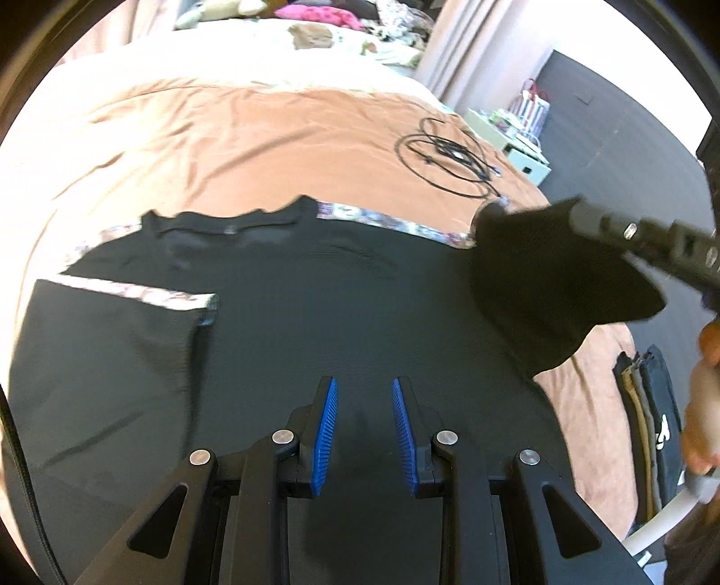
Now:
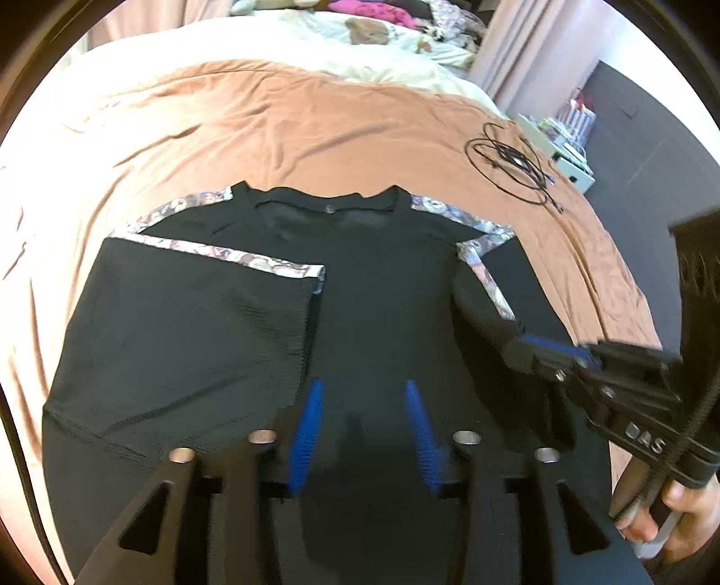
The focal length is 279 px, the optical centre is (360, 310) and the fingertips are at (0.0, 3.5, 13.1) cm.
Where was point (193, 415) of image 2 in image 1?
[106, 450]
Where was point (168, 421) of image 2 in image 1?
[89, 456]
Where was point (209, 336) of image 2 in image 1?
[113, 374]
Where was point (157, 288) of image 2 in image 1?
[73, 328]
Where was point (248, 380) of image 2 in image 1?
[146, 416]
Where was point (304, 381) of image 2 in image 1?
[193, 417]
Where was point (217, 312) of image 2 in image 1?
[121, 350]
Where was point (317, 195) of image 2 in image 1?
[220, 216]
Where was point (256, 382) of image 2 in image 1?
[152, 418]
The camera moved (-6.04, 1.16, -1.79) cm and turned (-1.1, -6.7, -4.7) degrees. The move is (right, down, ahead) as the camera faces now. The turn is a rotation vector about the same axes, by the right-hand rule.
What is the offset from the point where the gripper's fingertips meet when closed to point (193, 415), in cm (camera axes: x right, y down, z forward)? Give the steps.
Same point in image 1: (106, 450)
Lens distortion: too large to triangulate
Estimated depth ≈ 15.3 cm
Right of the camera ≈ -11.3 cm
Down from the camera ≈ 7.0 cm
From the fingertips = (right, down, depth) − fingertips = (-11.3, 7.0, 15.3) − (0.0, 3.5, 13.1) = (-11.3, 3.5, 2.2) cm
If I closed now, would that point be between the fingertips? no
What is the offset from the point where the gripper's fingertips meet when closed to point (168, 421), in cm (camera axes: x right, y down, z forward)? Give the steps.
Same point in image 1: (89, 456)
Lens distortion: too large to triangulate
Estimated depth ≈ 14.5 cm
Right of the camera ≈ -13.1 cm
Down from the camera ≈ 7.6 cm
From the fingertips = (right, down, depth) − fingertips = (-13.1, 7.6, 14.5) − (0.0, 3.5, 13.1) = (-13.1, 4.1, 1.4) cm
If I closed now, would that point be between the fingertips? no
